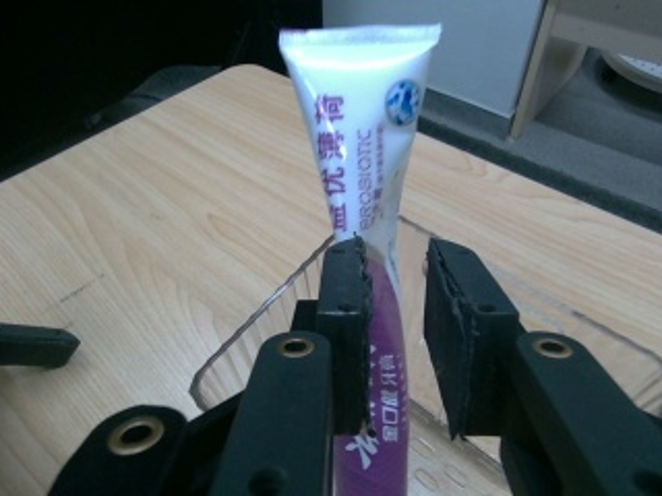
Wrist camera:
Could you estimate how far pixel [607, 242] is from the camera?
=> 11.8 inches
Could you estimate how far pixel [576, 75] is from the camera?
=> 62.9 inches
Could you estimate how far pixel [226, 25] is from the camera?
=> 58.7 inches
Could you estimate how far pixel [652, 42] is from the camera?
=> 39.0 inches
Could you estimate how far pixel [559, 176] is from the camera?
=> 48.5 inches
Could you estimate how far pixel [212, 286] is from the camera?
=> 11.4 inches
